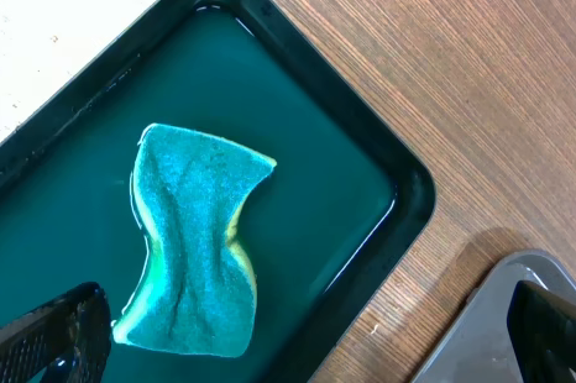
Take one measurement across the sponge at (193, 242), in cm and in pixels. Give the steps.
Actual span: about 10.9 cm
Endpoints: (179, 352), (208, 134)
Span in pixels = sqrt((208 - 179)^2 + (352 - 134)^2) = 220 px
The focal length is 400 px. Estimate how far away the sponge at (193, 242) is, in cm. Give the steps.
Distance from the camera = focal length * actual span / span in pixels = 400 * 10.9 / 220 = 19.8 cm
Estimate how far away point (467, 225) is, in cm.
29.4
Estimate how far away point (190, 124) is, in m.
0.229
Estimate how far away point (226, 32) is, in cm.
23.4
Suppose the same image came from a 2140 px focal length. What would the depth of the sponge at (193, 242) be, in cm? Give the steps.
Distance from the camera = focal length * actual span / span in pixels = 2140 * 10.9 / 220 = 106.0 cm
